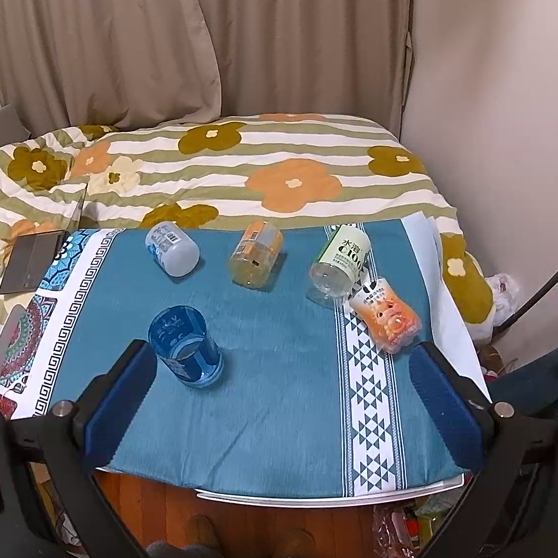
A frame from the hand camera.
Question: If the blue plastic cup were stacked directly on top of the orange packet located at (392,321), which way would the blue plastic cup have to shift sideways in the image: right or left?
Answer: right

Question: Leave the rightmost of the two items and take the other. Which one gets taken, the orange packet located at (392,321) or the blue plastic cup?
Answer: the blue plastic cup

